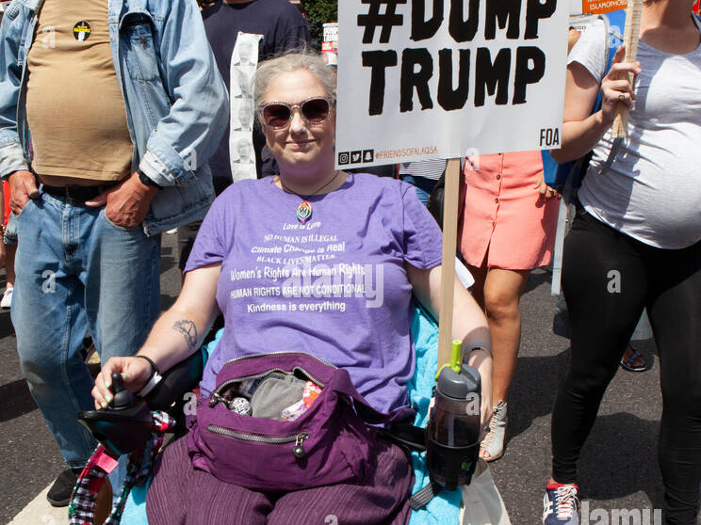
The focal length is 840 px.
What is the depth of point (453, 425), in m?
1.799
